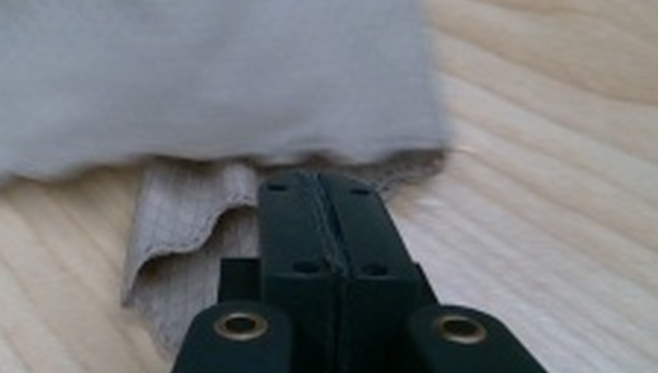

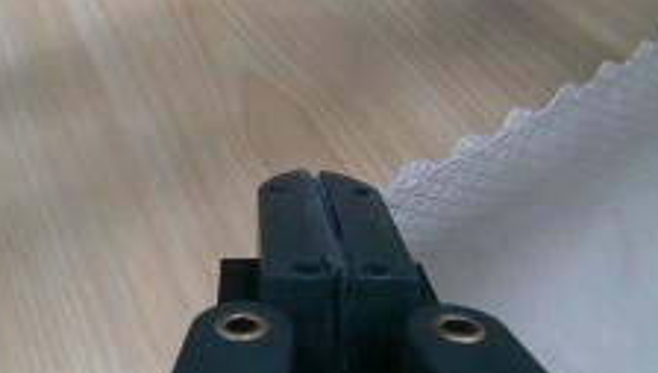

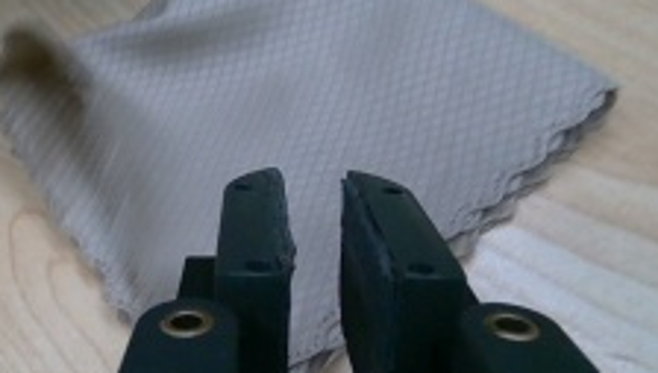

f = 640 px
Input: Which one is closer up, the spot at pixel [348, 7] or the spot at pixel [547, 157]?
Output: the spot at pixel [547, 157]
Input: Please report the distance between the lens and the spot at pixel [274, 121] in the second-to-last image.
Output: 21.1 cm
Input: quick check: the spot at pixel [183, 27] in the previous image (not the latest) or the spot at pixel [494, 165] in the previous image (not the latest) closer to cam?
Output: the spot at pixel [494, 165] in the previous image (not the latest)
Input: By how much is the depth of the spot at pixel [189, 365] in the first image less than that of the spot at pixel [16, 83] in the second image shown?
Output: 15.5 cm
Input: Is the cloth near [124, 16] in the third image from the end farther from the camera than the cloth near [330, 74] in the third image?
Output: no
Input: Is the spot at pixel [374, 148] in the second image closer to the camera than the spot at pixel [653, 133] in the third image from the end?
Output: no
